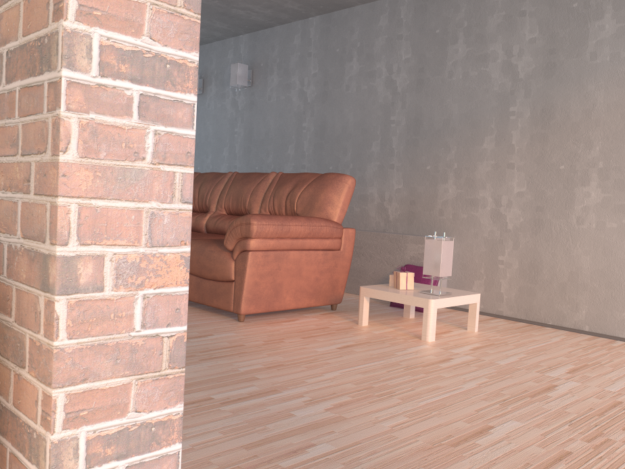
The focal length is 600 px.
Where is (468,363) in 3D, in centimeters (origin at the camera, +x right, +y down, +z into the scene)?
(76, 63, 292)

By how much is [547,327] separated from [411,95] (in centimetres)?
207

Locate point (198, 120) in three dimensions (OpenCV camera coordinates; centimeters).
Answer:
(-131, -132, 693)

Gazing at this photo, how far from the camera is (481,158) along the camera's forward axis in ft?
14.4

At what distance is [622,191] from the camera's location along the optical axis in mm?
3694

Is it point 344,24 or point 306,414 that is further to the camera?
point 344,24

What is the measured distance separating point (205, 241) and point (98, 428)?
123 inches

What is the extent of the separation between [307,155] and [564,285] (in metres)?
2.65

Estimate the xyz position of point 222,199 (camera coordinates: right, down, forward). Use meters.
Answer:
(-0.73, -0.28, 4.86)

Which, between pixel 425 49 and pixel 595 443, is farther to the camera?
pixel 425 49

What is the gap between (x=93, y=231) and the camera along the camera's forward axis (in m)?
0.79

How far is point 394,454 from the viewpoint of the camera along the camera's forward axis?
1790mm

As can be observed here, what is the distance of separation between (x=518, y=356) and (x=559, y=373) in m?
0.30

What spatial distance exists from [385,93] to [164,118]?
4350mm

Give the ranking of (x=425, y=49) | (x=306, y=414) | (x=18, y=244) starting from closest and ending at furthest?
(x=18, y=244) → (x=306, y=414) → (x=425, y=49)

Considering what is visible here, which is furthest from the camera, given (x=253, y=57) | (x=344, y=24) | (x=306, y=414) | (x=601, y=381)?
(x=253, y=57)

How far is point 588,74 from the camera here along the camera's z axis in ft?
12.6

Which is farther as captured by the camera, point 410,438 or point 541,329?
point 541,329

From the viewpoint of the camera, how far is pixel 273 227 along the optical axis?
357cm

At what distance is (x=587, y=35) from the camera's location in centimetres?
385

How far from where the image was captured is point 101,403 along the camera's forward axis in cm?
82

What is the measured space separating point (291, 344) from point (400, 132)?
2408 mm

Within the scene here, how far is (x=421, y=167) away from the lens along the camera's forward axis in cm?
475
